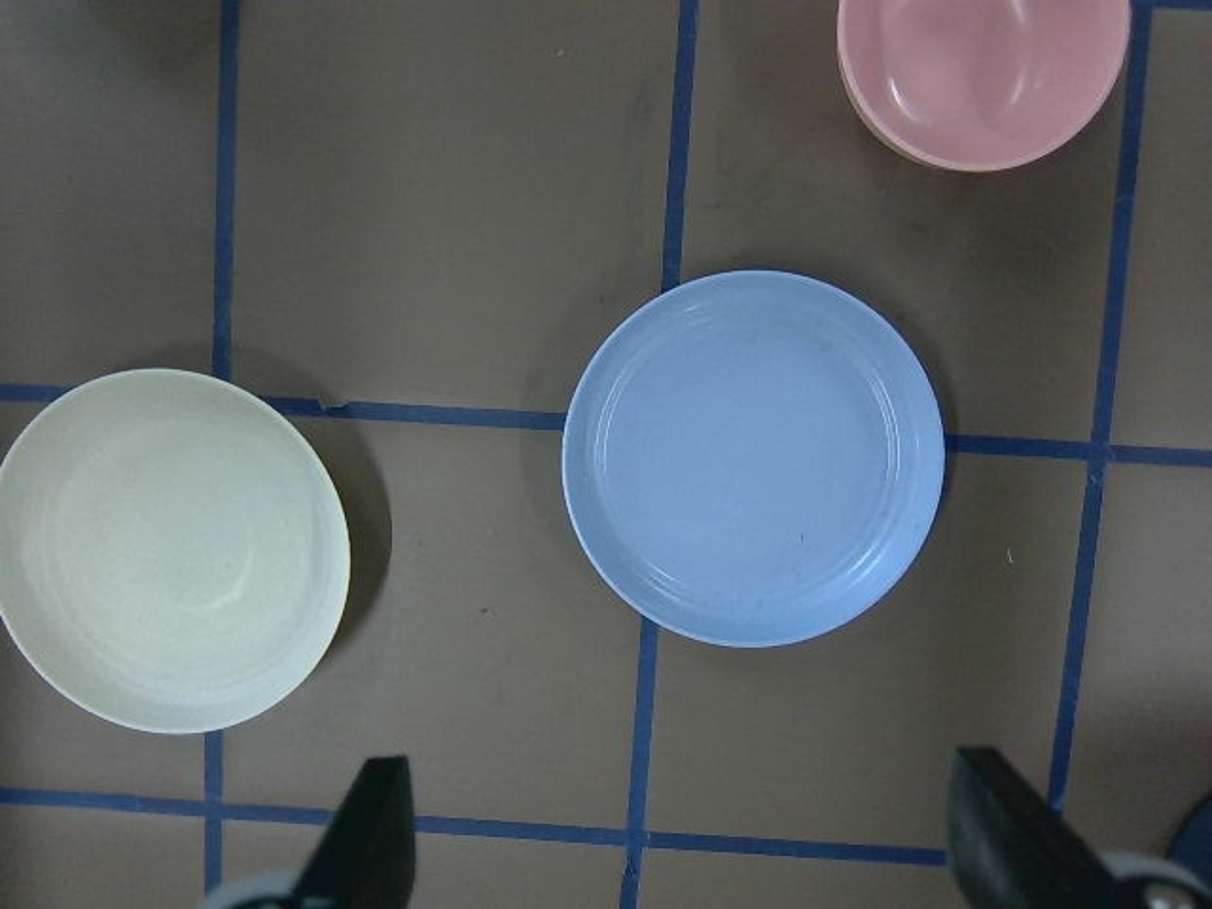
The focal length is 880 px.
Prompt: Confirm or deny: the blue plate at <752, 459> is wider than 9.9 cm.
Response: yes

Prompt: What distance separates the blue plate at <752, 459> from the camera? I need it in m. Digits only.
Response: 0.483

